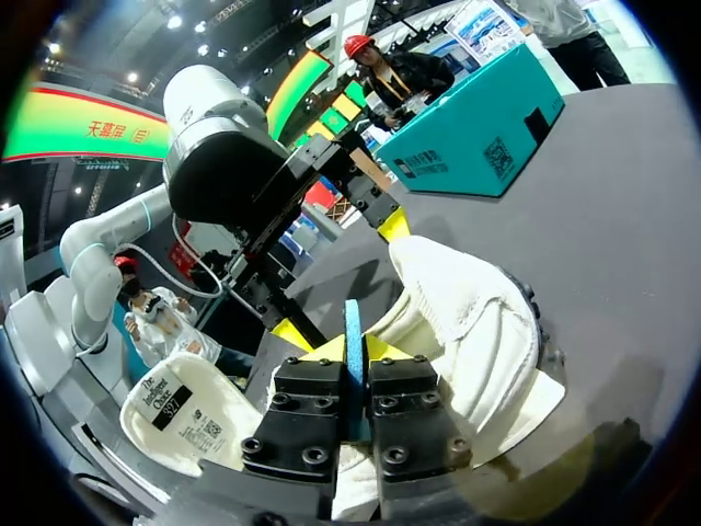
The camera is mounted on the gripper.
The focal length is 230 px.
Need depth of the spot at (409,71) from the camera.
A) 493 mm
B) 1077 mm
B
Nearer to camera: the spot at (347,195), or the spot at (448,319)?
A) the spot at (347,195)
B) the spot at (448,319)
B
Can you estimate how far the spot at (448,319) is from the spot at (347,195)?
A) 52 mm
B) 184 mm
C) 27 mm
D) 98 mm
D
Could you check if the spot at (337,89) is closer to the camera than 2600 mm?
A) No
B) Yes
A
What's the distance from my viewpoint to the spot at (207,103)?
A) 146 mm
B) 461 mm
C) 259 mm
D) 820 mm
A
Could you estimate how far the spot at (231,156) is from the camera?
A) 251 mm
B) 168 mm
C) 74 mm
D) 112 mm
D
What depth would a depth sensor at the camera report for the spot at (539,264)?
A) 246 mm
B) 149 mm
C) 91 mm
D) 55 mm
B
